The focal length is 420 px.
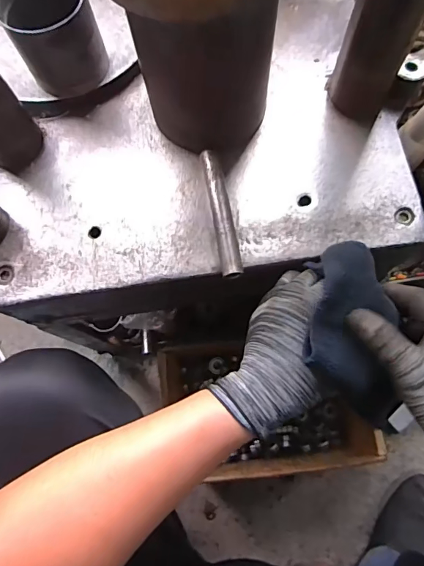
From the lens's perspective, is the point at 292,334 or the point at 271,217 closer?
the point at 292,334

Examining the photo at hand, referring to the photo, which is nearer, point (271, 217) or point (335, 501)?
point (271, 217)

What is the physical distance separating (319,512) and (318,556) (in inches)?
2.66

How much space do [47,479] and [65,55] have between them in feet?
1.280

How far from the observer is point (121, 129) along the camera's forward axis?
47.2 centimetres

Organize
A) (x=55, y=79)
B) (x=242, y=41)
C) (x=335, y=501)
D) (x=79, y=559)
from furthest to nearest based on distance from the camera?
(x=335, y=501) → (x=55, y=79) → (x=242, y=41) → (x=79, y=559)

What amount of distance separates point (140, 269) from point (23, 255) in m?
0.125

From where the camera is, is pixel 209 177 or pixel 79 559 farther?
pixel 209 177

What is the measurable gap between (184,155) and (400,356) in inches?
11.72

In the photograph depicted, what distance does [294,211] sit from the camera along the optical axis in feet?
1.438

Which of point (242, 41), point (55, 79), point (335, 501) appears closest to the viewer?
point (242, 41)

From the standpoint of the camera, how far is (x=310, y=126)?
466 mm

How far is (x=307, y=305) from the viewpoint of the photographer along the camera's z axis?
350 millimetres

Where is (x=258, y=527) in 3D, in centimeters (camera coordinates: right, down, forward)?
(7.9, 41.9, 74.7)

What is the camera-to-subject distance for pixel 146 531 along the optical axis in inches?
13.09

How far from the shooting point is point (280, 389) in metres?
0.347

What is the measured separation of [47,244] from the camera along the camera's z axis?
440mm

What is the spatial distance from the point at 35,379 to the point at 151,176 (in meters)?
0.239

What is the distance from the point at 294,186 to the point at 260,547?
62.5cm

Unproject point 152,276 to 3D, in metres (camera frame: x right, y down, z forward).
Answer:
(-0.060, -0.008, 0.426)

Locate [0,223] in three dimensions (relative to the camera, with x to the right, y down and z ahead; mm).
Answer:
(-221, -63, 433)

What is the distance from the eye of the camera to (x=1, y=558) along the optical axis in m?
0.285

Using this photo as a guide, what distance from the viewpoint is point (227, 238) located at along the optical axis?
41.3 cm
